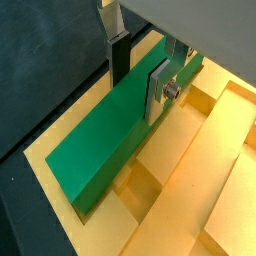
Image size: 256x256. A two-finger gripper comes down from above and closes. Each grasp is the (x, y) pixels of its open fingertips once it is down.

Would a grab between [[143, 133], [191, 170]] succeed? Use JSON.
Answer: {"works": true}

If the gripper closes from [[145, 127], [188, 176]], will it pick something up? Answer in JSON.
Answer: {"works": true}

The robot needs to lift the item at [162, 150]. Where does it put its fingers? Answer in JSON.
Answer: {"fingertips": [[148, 125], [193, 166]]}

